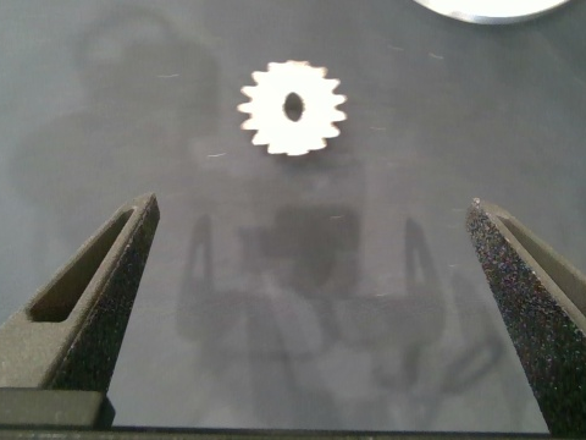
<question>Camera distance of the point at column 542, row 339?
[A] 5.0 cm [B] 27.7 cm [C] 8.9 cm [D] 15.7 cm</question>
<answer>C</answer>
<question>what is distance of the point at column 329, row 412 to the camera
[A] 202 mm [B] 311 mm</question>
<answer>A</answer>
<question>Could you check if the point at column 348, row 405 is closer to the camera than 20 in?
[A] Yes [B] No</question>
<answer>A</answer>
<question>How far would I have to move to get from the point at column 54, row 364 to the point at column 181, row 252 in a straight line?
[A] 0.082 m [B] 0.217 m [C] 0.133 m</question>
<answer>C</answer>
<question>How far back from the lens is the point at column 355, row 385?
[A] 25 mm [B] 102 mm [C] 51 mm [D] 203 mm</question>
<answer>D</answer>
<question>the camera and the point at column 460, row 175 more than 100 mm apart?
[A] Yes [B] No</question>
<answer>A</answer>
